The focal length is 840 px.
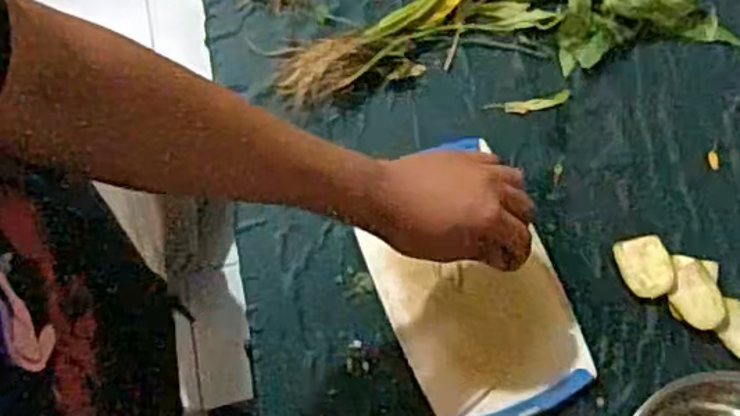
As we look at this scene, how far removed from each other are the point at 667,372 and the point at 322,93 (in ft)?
1.258

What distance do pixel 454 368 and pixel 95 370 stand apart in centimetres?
35.8

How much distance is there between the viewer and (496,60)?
2.584ft

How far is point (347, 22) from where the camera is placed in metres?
0.783

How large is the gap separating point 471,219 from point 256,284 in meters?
0.225

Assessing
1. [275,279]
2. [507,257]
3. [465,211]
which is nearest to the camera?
[465,211]

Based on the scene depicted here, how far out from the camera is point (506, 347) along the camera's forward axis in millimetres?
705

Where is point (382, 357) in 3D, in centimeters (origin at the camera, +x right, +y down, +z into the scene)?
(1.1, 12.6, 71.0)

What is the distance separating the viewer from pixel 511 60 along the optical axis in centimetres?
78.7

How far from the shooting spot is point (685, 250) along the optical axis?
75.4 cm

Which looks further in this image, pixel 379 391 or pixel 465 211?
pixel 379 391

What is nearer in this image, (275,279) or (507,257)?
(507,257)

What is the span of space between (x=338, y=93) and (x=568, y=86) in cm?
21.5

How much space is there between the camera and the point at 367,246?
732 millimetres

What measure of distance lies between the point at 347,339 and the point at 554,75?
0.310 meters

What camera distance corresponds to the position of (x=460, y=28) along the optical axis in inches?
31.09

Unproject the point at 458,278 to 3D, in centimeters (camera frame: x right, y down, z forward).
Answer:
(7.7, 6.1, 72.6)

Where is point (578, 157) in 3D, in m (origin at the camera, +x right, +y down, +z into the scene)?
(0.191, -0.047, 0.770)

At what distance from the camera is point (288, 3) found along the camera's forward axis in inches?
30.92

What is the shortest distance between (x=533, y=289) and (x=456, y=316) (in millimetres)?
70

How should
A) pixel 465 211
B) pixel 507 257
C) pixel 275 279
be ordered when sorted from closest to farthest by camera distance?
pixel 465 211
pixel 507 257
pixel 275 279

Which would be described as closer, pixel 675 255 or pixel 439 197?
pixel 439 197

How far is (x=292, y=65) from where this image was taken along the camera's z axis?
76.4cm
